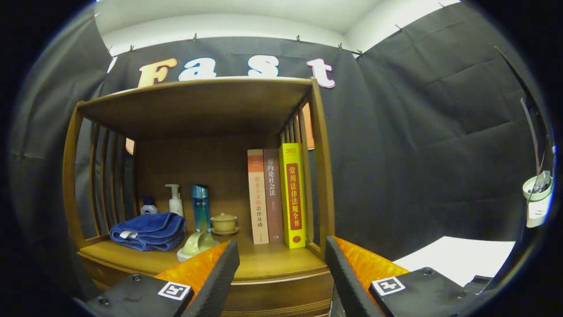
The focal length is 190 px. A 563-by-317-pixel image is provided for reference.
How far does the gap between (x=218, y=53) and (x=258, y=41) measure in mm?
390

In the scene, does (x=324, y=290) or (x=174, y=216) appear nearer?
(x=324, y=290)

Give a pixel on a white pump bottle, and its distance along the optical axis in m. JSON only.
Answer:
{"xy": [174, 200], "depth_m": 0.575}

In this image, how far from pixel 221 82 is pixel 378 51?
1.84 m

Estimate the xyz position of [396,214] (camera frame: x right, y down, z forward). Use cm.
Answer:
(83.1, 44.8, 112.3)

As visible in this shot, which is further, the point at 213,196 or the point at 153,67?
the point at 153,67

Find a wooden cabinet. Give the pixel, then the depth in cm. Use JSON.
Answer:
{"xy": [202, 108], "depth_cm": 43.9}

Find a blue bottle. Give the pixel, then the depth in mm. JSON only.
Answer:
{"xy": [200, 207], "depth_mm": 576}

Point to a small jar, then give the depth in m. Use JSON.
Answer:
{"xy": [149, 206], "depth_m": 0.544}

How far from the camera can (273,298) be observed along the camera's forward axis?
25.7 centimetres

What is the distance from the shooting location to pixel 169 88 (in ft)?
1.04

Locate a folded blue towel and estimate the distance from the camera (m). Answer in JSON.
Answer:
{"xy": [149, 231], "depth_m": 0.362}

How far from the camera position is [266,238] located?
0.47 m

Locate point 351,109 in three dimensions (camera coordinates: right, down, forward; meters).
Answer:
(0.519, -0.417, 1.300)

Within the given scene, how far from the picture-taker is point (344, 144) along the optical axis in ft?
3.93

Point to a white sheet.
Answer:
(459, 258)

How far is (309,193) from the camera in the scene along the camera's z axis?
43.4cm

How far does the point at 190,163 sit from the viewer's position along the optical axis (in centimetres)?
64.9

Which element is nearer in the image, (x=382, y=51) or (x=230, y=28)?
(x=382, y=51)

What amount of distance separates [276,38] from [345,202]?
162.9 cm

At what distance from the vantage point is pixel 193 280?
2.95 inches

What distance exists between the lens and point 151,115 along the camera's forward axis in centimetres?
41.4

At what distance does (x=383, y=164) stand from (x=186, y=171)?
4.156ft
